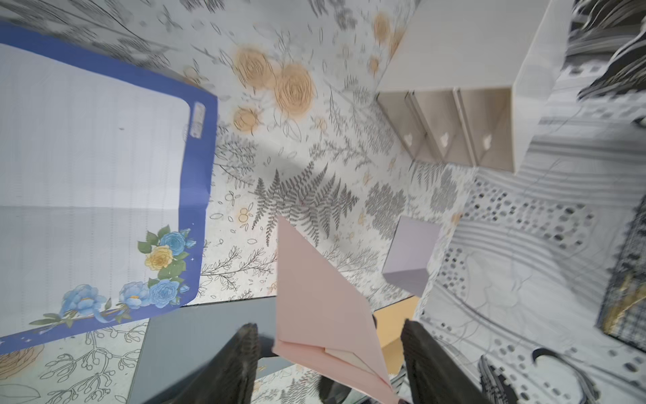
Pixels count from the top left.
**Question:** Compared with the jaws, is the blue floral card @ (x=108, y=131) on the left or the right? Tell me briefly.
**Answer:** Left, no doubt.

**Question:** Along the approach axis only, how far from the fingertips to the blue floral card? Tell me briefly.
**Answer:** The blue floral card is 8.6 centimeters ahead.

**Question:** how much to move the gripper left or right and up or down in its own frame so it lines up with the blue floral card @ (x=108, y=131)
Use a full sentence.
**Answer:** It's 13.9 centimeters to the left and 6.1 centimeters up in the gripper's frame.

